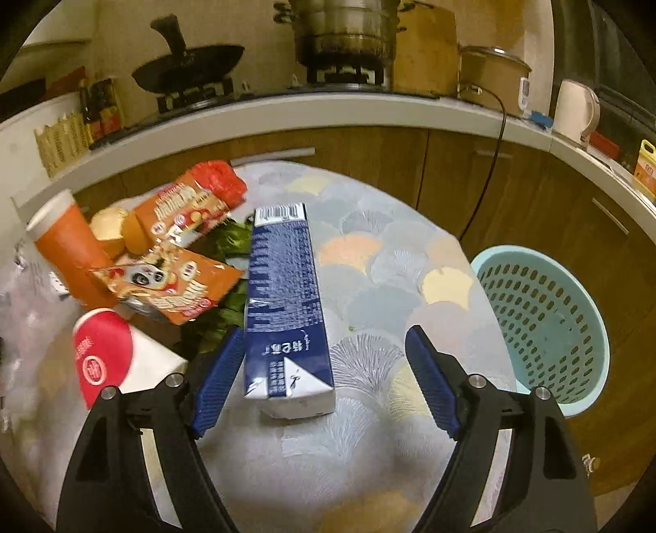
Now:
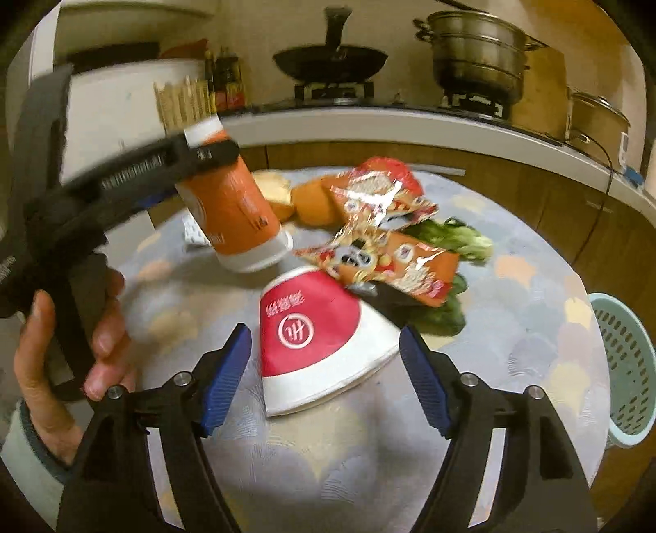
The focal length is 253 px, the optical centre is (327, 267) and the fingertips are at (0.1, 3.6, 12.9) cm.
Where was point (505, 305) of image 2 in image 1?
[324, 300]
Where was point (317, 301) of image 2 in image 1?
[103, 342]
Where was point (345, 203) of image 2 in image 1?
[152, 227]
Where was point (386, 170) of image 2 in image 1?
[195, 179]
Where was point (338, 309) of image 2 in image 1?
[118, 345]
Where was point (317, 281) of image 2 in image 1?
[102, 322]
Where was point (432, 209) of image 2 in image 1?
[221, 214]
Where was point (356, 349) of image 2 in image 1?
[135, 379]
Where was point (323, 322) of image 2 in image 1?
[110, 359]
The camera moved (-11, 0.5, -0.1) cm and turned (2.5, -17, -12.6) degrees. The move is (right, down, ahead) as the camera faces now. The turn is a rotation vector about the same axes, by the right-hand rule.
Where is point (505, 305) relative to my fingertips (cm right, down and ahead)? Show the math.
In image 1: (324, 300)
Lens distortion: too large to triangulate
Depth: about 18.0 cm
Right of the camera: about 15.6 cm
Down from the camera: about 3.3 cm
From the fingertips = (right, down, depth) - fingertips = (15.6, 3.3, 18.0) - (0.1, 3.6, 12.9) = (15.5, -0.3, 5.1) cm
Between the fingers? no
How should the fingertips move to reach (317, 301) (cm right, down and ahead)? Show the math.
In image 1: (103, 342)
Lens distortion: too large to triangulate
Depth: about 14.7 cm
Right of the camera = (x - centre x) * depth / focal length = (317 - 327) * 14.7 / 253 = -0.6 cm
Down from the camera = (y - centre y) * depth / focal length = (301 - 267) * 14.7 / 253 = 2.0 cm
From the fingertips = (right, down, depth) - fingertips = (-0.6, 2.0, 14.7) - (0.1, 3.6, 12.9) = (-0.7, -1.6, 1.8) cm
Between the fingers? no
